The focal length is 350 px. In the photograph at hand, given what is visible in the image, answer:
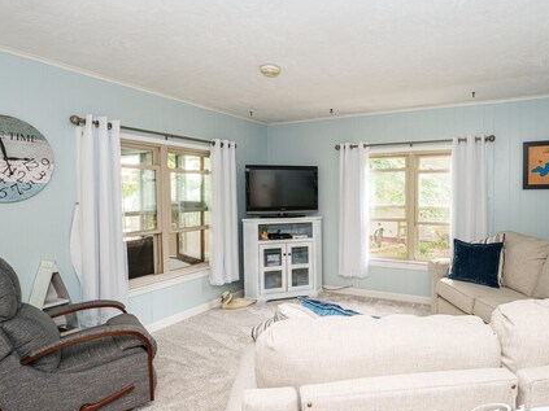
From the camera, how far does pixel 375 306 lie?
4.27 meters

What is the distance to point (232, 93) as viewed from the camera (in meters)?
3.68

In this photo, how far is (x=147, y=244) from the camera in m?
4.05

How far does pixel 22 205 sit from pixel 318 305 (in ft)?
7.88

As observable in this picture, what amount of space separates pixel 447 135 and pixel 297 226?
2.26m

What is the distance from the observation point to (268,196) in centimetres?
474

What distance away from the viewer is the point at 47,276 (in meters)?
3.00

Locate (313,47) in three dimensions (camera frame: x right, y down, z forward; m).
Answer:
(0.28, -1.11, 2.37)

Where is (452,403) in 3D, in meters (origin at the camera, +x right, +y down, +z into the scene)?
(0.53, 0.59, 1.03)

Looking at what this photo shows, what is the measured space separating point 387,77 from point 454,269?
1976 millimetres

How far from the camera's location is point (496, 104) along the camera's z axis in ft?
11.8

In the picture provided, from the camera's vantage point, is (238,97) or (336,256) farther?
(336,256)

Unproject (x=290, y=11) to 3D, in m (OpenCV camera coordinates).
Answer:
(0.09, -1.08, 1.88)

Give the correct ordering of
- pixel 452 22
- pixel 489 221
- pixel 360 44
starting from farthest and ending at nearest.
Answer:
pixel 489 221 > pixel 360 44 > pixel 452 22

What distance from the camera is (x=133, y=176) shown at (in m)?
3.83

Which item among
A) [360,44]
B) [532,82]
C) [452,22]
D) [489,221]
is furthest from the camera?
[489,221]

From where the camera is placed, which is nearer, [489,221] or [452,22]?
[452,22]

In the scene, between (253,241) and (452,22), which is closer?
(452,22)

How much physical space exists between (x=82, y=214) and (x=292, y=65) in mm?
2133

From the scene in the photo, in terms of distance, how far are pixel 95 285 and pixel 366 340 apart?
2.80 meters

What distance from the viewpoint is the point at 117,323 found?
9.10 ft

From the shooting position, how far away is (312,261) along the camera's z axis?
4712mm

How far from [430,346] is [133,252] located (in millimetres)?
3420
